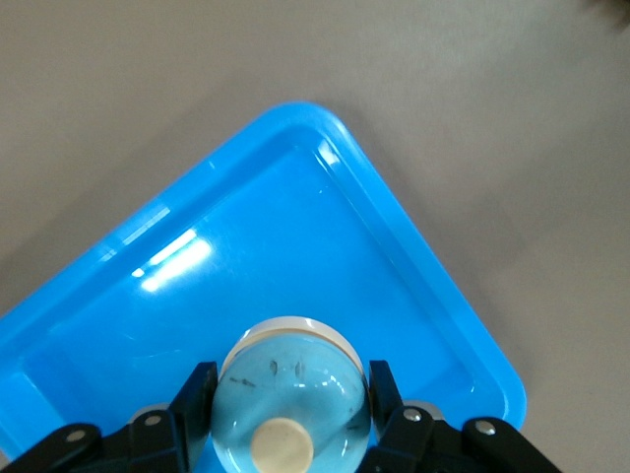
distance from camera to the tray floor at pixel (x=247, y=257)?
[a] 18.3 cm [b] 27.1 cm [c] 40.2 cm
b
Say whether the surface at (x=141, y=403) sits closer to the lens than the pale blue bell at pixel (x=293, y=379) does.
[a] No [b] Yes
a
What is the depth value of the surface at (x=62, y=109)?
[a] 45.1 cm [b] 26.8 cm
b
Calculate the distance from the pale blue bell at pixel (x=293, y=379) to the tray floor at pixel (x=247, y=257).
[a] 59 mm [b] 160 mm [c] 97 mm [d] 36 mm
b
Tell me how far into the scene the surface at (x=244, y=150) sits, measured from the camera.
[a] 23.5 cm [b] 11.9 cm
a
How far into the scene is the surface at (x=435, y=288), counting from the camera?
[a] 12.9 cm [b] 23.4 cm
b
